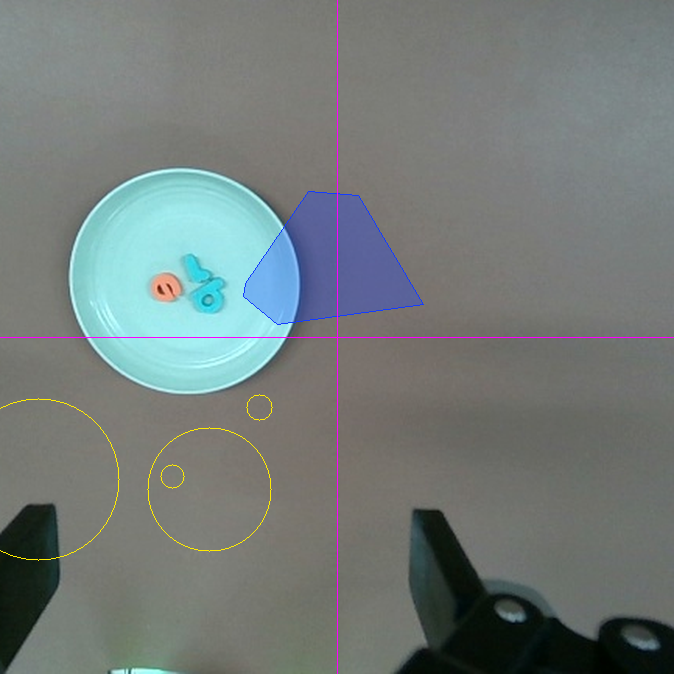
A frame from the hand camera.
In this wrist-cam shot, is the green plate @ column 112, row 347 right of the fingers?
No.
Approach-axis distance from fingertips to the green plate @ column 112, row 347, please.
37.9 centimeters.
